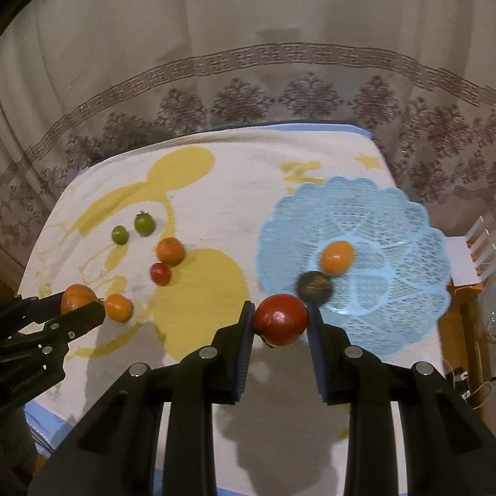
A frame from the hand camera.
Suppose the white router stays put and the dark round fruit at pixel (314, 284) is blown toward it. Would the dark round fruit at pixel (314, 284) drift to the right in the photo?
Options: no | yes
yes
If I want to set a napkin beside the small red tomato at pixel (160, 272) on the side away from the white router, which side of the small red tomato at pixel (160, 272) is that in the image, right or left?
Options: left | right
left
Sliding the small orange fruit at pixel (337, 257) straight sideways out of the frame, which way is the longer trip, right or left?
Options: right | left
left
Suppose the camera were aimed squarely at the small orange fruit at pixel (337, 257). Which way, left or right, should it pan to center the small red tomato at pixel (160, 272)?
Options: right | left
left
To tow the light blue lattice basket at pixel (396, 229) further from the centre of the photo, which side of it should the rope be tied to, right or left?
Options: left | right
right
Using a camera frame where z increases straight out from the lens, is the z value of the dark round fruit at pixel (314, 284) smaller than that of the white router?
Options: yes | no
yes
